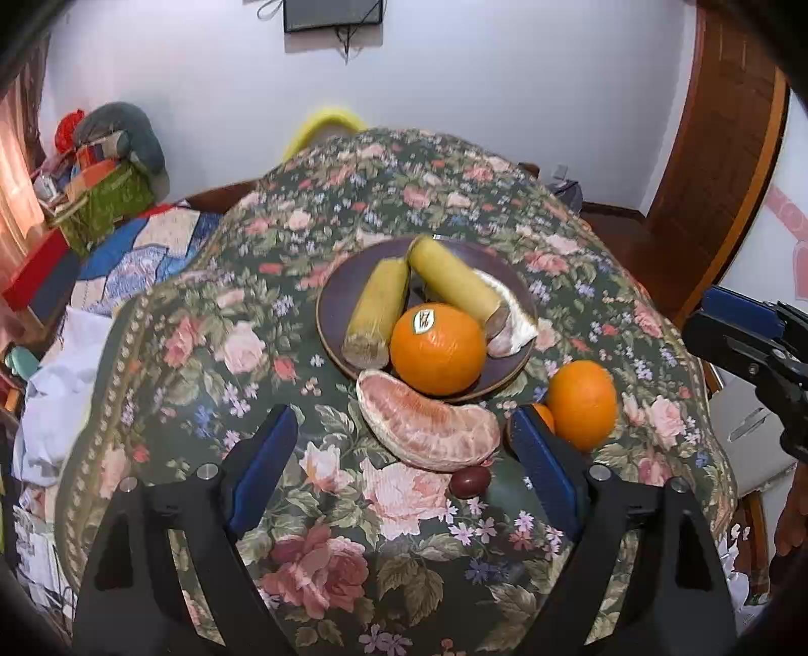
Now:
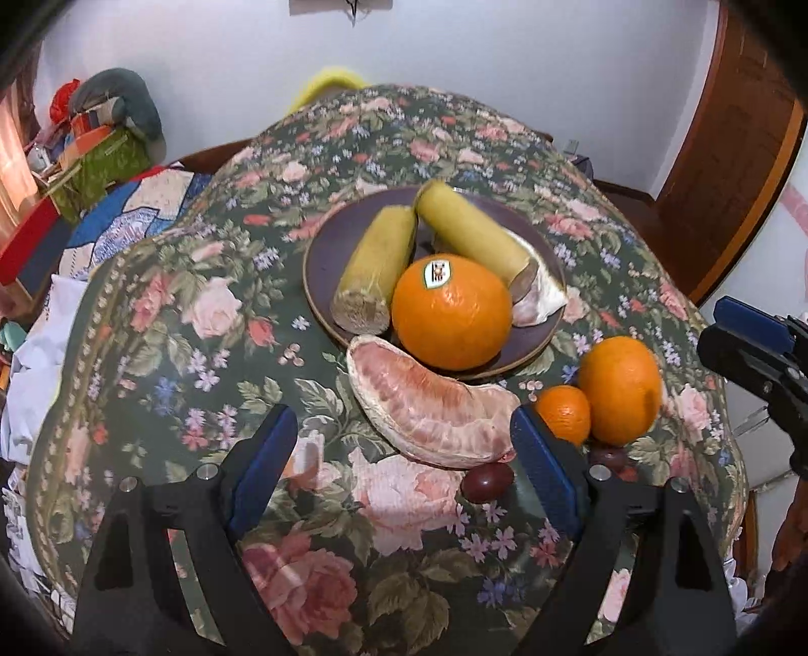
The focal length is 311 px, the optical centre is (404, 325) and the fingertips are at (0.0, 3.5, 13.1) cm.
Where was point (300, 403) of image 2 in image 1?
[319, 425]
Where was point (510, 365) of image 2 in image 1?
[487, 389]
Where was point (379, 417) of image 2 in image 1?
[382, 432]
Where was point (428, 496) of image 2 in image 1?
[423, 493]
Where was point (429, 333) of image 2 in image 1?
[419, 368]
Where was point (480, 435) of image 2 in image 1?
[462, 444]
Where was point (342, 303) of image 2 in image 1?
[351, 346]
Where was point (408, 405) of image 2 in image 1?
[405, 422]
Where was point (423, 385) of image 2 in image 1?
[416, 407]
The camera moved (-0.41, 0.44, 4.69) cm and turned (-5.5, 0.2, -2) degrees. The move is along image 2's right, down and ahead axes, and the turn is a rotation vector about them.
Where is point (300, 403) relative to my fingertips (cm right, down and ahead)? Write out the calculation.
Same point in image 1: (319, 425)
Lens distortion: small
With the camera's turn undone = (319, 425) rotated by (5.5, -0.2, 2) degrees = (317, 390)
Parallax in x = 317 − 300 = 17 px
Pixels from centre = 317 − 404 = -87 px
Depth = (focal length × move right − pixels from centre × move ahead) ÷ parallax = (311 × (-0.41) − (-87) × 4.69) ÷ 17 = (-127.51 − (-408.03)) ÷ 17 = 280.52 ÷ 17 = 16.5 cm
Right of the camera ≈ -5.9 cm
Down from the camera ≈ 4.4 cm
Offset = (right, down, depth) − fingertips = (-5.9, 4.4, 16.5) − (0.0, 3.5, 13.1) = (-5.9, 0.9, 3.4) cm
Would the fingertips close on that exact spot? no
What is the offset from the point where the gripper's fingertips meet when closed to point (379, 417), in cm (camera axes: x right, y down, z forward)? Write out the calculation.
Same point in image 1: (382, 432)
Lens distortion: too large to triangulate
Depth by eye ≈ 14.7 cm
Right of the camera ≈ -1.3 cm
Down from the camera ≈ 4.5 cm
Offset = (right, down, depth) − fingertips = (-1.3, 4.5, 14.7) − (0.0, 3.5, 13.1) = (-1.3, 1.0, 1.6) cm
Would the fingertips close on that exact spot? maybe
